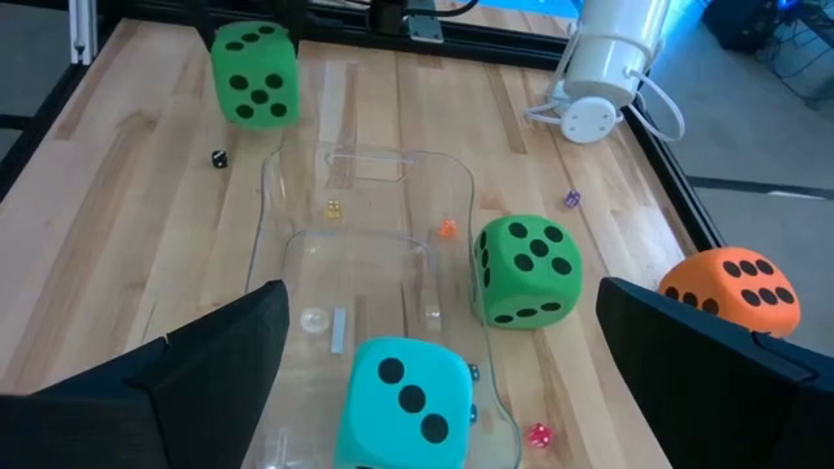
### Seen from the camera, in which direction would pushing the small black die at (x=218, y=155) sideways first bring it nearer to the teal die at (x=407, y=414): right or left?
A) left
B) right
B) right

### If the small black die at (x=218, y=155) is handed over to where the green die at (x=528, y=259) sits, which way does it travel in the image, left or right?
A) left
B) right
B) right

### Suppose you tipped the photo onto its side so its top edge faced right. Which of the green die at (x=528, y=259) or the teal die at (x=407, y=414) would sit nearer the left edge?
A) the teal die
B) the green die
A) the teal die

